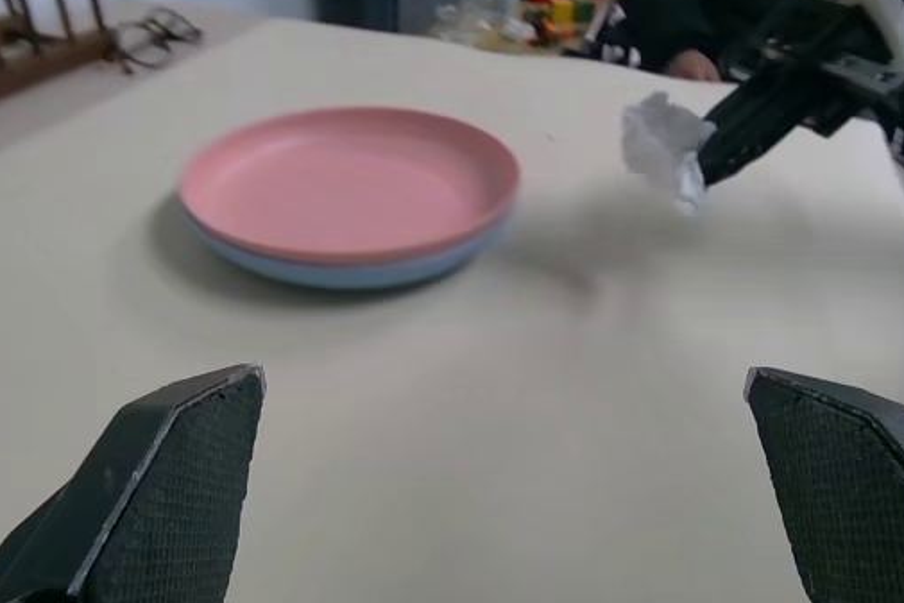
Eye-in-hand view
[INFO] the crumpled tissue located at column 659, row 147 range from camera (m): 0.33
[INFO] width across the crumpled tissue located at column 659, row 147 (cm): 5
